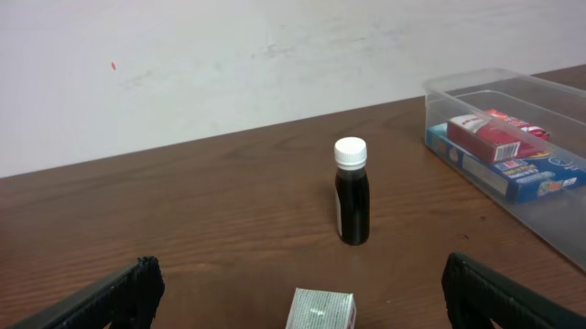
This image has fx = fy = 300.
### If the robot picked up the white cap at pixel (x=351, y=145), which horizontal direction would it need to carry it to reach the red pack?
right

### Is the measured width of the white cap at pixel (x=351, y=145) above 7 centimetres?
no

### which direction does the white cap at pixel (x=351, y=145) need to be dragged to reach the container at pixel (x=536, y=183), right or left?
right

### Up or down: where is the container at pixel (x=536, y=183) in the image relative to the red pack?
down

